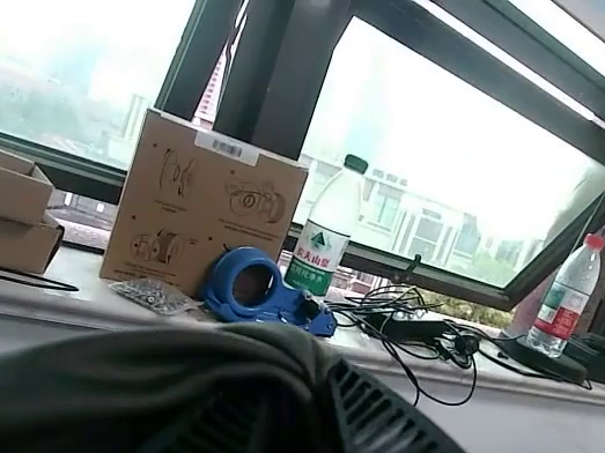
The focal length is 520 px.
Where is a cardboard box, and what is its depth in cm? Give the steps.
Location: (200, 213)
Edges: (123, 191), (281, 244)
Span in pixels = √((281 − 123)² + (244 − 191)²) = 167 px
True span ≈ 18.8 cm
Distance from the camera = focal length × true span / span in pixels = 520 × 18.8 / 167 = 58.5 cm
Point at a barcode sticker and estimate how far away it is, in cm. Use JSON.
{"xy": [227, 149], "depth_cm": 59.8}
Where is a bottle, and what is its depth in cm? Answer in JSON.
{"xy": [327, 221], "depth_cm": 71.5}
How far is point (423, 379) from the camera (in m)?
0.716
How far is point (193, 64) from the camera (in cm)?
67.9
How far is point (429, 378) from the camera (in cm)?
72.0
